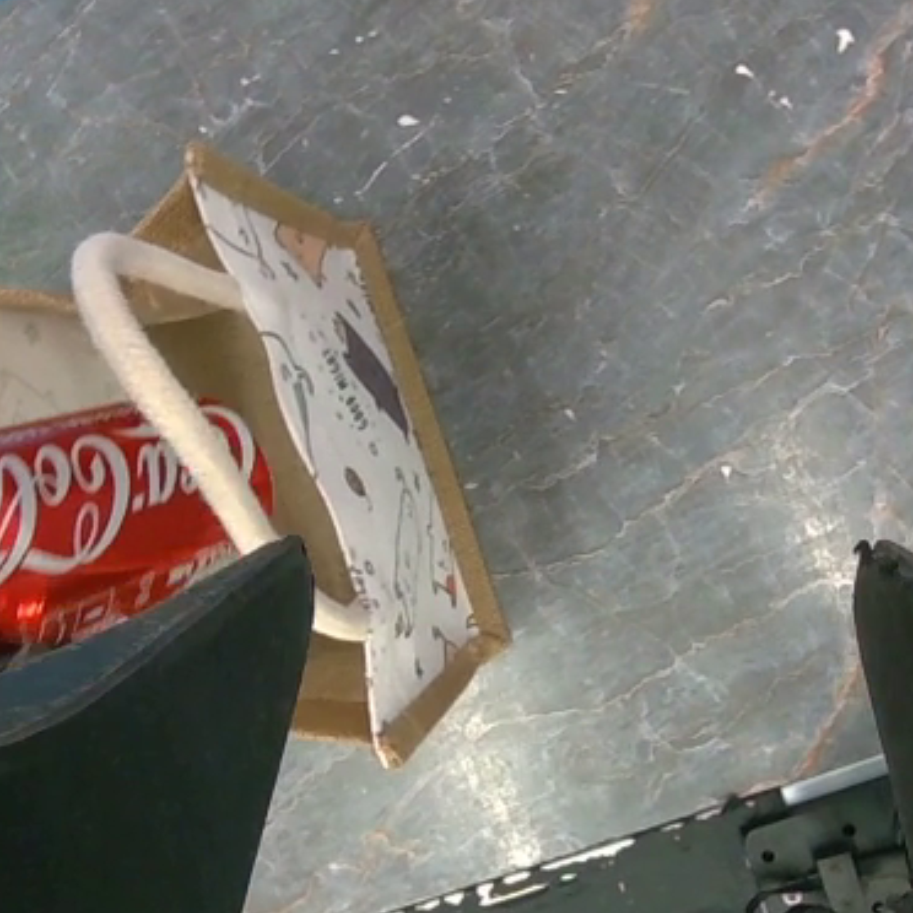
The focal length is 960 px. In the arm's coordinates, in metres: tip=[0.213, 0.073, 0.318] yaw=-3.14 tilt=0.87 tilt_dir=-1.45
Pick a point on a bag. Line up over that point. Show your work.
Bag: pixel (261, 308)
Where the gripper would land: (672, 489)
Error right in the picture ≈ -0.131 m
Error up in the picture ≈ 0.067 m
Picture right, in the arm's axes = (cos(yaw), sin(yaw)) = (cos(-3.14), sin(-3.14)) = (-1.000, -0.002)
Picture up, in the arm's axes = (-sin(yaw), cos(yaw)) = (0.002, -1.000)
Move = error right × picture right + error up × picture up = -0.131 × (-1.000, -0.002) + 0.067 × (0.002, -1.000) = (0.131, -0.067) m
New position = tip + move = (0.213, 0.073) + (0.131, -0.067) = (0.344, 0.006) m
Distance to move = √(0.131² + (-0.067)²) = 0.147 m
Lined up before moving (within 0.02 m)? 0.147 ≥ 0.02, so no
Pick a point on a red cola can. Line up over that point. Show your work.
Red cola can: pixel (33, 533)
Where the gripper would land: (672, 489)
Error right in the picture ≈ -0.145 m
Error up in the picture ≈ -0.001 m
Picture right, in the arm's axes = (cos(yaw), sin(yaw)) = (cos(-3.14), sin(-3.14)) = (-1.000, -0.002)
Picture up, in the arm's axes = (-sin(yaw), cos(yaw)) = (0.002, -1.000)
Move = error right × picture right + error up × picture up = -0.145 × (-1.000, -0.002) + (-0.001) × (0.002, -1.000) = (0.145, 0.001) m
New position = tip + move = (0.213, 0.073) + (0.145, 0.001) = (0.358, 0.074) m
Distance to move = √(0.145² + 0.001²) = 0.145 m
Lined up before moving (within 0.02 m)? 0.145 ≥ 0.02, so no
